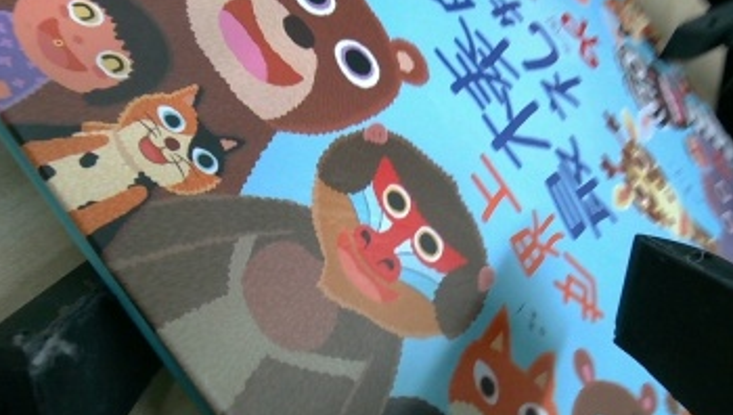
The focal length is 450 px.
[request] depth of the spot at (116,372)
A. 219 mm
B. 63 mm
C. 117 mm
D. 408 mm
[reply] B. 63 mm
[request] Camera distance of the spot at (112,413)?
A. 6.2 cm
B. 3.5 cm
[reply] A. 6.2 cm
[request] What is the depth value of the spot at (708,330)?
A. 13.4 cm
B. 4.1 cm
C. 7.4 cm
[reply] C. 7.4 cm
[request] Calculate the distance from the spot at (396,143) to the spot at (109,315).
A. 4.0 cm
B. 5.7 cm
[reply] B. 5.7 cm
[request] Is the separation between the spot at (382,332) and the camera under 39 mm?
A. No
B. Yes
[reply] A. No
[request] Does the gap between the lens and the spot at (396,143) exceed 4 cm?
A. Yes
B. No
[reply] A. Yes
